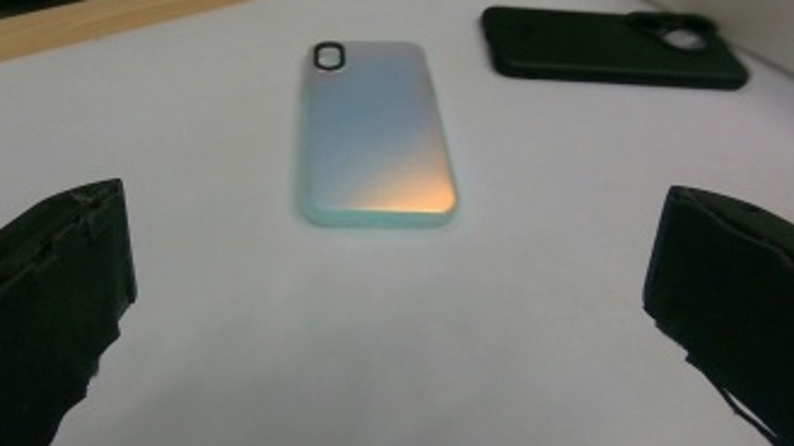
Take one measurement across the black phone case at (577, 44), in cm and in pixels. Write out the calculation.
True size ~ 16.4 cm
Edges: (485, 39), (733, 53)
Apparent size = sqrt((733 - 485)**2 + (53 - 39)**2) = 248 px
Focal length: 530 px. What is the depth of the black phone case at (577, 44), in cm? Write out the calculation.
Depth = focal length * true size / apparent size = 530 * 16.4 / 248 = 35.0 cm
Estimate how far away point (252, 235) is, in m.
0.24
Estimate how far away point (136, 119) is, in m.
0.29
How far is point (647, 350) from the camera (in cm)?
20.8
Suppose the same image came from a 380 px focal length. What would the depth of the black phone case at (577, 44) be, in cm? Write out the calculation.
Depth = focal length * true size / apparent size = 380 * 16.4 / 248 = 25.1 cm
